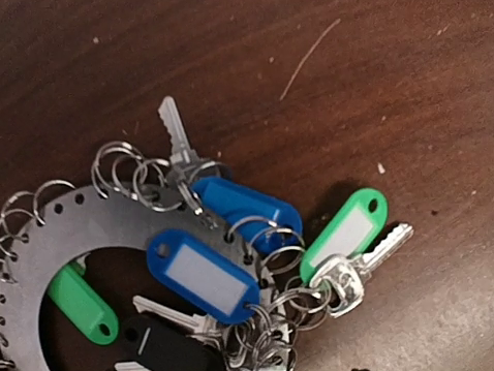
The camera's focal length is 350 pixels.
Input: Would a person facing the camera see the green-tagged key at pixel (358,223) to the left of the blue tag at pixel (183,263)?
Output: Yes
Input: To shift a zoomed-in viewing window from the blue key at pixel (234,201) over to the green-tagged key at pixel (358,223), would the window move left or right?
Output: Right
